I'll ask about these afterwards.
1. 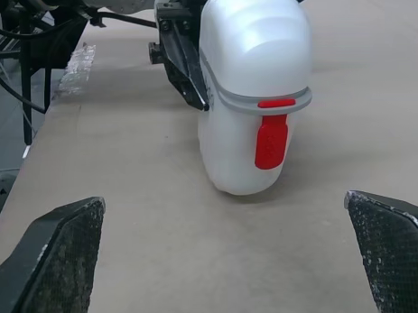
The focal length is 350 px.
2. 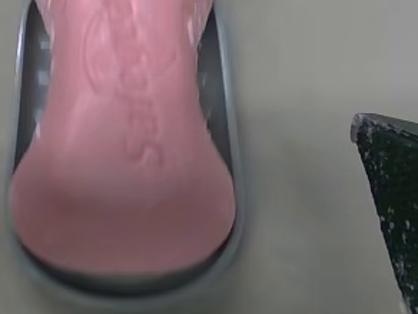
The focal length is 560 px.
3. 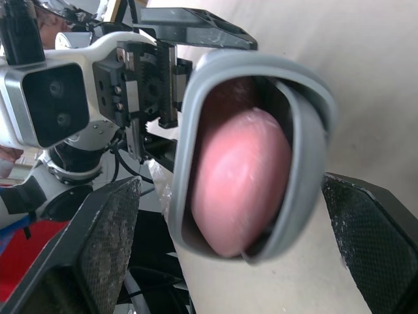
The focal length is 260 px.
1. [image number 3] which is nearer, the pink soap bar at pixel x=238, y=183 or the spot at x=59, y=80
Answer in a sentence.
From the camera's viewpoint, the closer of the pink soap bar at pixel x=238, y=183 and the spot at x=59, y=80 is the pink soap bar at pixel x=238, y=183.
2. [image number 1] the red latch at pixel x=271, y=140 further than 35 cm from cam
no
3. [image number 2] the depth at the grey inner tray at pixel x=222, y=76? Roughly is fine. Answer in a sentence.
From where the picture was taken, the grey inner tray at pixel x=222, y=76 is about 15 cm away.
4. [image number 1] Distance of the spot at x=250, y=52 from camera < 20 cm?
yes
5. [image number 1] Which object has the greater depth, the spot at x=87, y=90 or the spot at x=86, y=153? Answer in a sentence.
For the spot at x=87, y=90 versus the spot at x=86, y=153, the deeper object is the spot at x=87, y=90.
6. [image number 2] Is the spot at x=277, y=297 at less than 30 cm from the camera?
yes
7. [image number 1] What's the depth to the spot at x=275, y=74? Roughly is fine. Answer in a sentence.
Measured from the camera, the spot at x=275, y=74 is 15 cm away.
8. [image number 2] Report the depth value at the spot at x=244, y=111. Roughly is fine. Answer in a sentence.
Along the camera's viewing axis, the spot at x=244, y=111 is 15 cm out.
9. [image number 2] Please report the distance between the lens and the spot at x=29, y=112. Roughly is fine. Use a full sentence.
The distance between the camera and the spot at x=29, y=112 comes out to 14 cm.
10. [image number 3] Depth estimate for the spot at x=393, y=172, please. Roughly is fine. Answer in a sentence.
Seen from the camera, the spot at x=393, y=172 lies at a depth of 11 cm.
